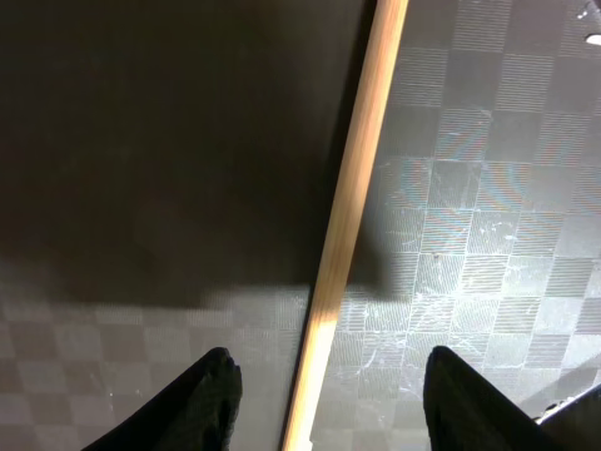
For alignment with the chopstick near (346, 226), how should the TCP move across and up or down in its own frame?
Right by 0.2 in, up by 1.1 in.
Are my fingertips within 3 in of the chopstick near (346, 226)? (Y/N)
Y.
